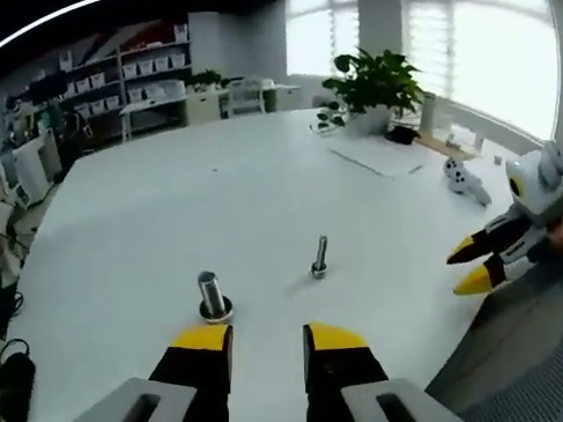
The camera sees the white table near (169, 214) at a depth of 16.6 inches.
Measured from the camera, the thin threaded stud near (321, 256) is 11.6 inches away.
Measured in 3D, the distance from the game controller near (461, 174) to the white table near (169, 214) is 27.2 inches.
